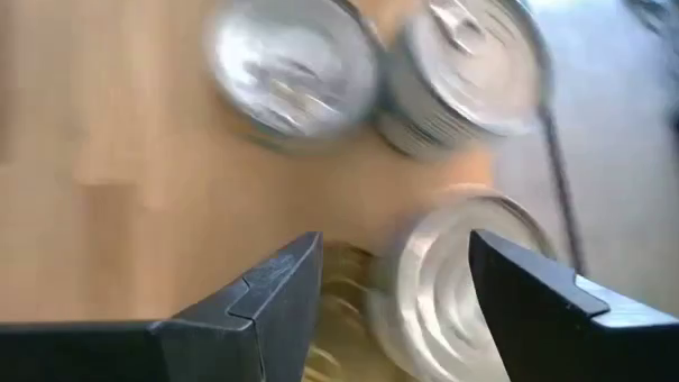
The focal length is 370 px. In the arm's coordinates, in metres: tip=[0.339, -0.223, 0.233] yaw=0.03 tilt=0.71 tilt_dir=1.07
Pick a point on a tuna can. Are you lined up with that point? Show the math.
Tuna can: pixel (430, 327)
Going straight down, the gripper lands at: (271, 261)
Gap right in the picture ≈ 0.069 m
Gap up in the picture ≈ -0.039 m
Picture right, in the arm's axes = (cos(yaw), sin(yaw)) = (cos(0.03), sin(0.03)) = (1.000, 0.030)
Picture up, in the arm's axes = (-sin(yaw), cos(yaw)) = (-0.030, 1.000)
Move = gap right × picture right + gap up × picture up = 0.069 × (1.000, 0.030) + (-0.039) × (-0.030, 1.000) = (0.070, -0.037) m
Goal = tip + move = (0.339, -0.223) + (0.070, -0.037) = (0.409, -0.260) m
Distance to move = √(0.070² + (-0.037)²) = 0.079 m
Lined up (within 0.02 m)? 0.079 ≥ 0.02, so no
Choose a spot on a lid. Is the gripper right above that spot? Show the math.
Lid: pixel (473, 34)
Going straight down, the gripper lands at: (271, 261)
Gap right in the picture ≈ 0.057 m
Gap up in the picture ≈ 0.106 m
Picture right, in the arm's axes = (cos(yaw), sin(yaw)) = (cos(0.03), sin(0.03)) = (1.000, 0.030)
Picture up, in the arm's axes = (-sin(yaw), cos(yaw)) = (-0.030, 1.000)
Move = gap right × picture right + gap up × picture up = 0.057 × (1.000, 0.030) + 0.106 × (-0.030, 1.000) = (0.054, 0.108) m
Goal = tip + move = (0.339, -0.223) + (0.054, 0.108) = (0.393, -0.115) m
Distance to move = √(0.054² + 0.108²) = 0.121 m
Lined up (within 0.02 m)? 0.121 ≥ 0.02, so no
